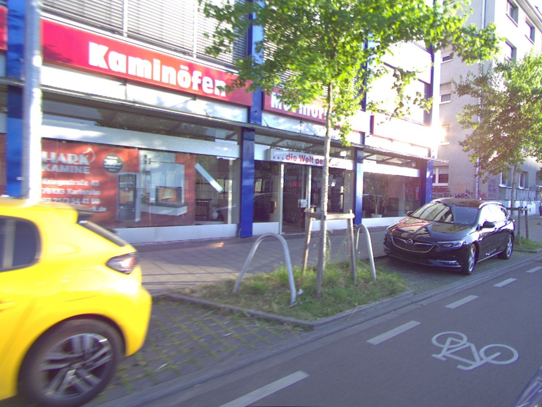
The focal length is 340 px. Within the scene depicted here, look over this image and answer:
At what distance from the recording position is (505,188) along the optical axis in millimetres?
22248

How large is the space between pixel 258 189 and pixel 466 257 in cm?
1259

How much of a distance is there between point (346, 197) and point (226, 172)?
492cm

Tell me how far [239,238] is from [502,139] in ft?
28.3

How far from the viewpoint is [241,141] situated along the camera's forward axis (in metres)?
9.59

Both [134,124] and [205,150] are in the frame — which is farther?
[134,124]

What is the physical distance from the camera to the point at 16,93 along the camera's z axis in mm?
6399

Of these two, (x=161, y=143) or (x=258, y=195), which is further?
(x=258, y=195)

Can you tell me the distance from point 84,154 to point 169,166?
1850 millimetres

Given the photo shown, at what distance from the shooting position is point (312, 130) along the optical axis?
1075cm

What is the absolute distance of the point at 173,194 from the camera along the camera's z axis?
8492 mm

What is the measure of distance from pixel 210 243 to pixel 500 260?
731cm

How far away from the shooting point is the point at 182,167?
8.60m

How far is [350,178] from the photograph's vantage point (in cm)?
1292

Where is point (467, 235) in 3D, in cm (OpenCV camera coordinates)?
(390, 62, 657)

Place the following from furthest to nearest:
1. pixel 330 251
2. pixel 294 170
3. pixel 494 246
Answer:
1. pixel 294 170
2. pixel 494 246
3. pixel 330 251

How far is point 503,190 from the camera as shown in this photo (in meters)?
22.0

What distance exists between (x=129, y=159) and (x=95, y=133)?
0.87 m

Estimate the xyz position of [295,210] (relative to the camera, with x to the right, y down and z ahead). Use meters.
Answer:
(1.13, 0.28, 15.17)

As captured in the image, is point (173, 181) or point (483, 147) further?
point (483, 147)

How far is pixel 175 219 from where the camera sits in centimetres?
853

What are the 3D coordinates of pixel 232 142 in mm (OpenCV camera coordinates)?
(-1074, -1621, 9358)

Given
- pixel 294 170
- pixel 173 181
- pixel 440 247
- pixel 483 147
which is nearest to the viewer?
pixel 440 247
